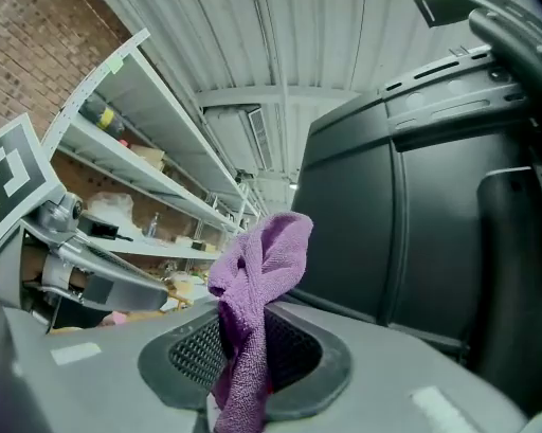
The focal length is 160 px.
- dist point (391, 176) to point (231, 82) (centimetres): 205.4
- real distance point (347, 146) to point (203, 198) (centimetres): 217.3
- point (391, 176) camera distance (centimetres): 25.2
- lens-to-point (231, 82) distance (centimetres): 150.1
- point (373, 111) vs point (178, 141) nearer: point (373, 111)
- farther of point (244, 271) and point (203, 198): point (203, 198)
- d(point (373, 111), point (178, 141)) (centimetres): 128.9
